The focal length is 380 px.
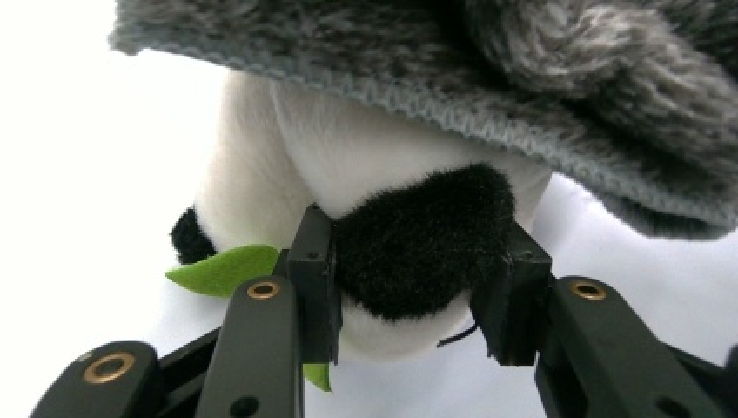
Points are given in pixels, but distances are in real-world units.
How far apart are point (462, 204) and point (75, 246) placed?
0.596 feet

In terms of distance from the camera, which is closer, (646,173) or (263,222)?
(646,173)

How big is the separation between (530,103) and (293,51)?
0.168 feet

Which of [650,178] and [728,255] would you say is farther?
[728,255]

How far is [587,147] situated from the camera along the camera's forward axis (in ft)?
0.261

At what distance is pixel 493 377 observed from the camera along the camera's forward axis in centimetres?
17.4

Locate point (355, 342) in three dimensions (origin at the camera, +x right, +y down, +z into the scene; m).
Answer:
(-0.003, 0.033, 0.091)

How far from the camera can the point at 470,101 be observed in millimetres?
80

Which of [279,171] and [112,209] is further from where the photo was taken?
[112,209]

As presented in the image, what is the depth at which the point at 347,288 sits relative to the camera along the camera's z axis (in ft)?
0.276

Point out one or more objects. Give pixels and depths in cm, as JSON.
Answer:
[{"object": "green felt leaf", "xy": [220, 269], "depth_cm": 12.6}]

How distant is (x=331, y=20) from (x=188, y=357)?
71 mm

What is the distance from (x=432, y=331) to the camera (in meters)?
0.090

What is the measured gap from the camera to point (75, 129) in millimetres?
214

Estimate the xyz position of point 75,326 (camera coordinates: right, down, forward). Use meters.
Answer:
(-0.119, 0.048, 0.152)

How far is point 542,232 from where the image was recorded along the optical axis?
0.237 m

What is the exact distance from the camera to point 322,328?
0.077m

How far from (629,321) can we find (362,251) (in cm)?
5.0
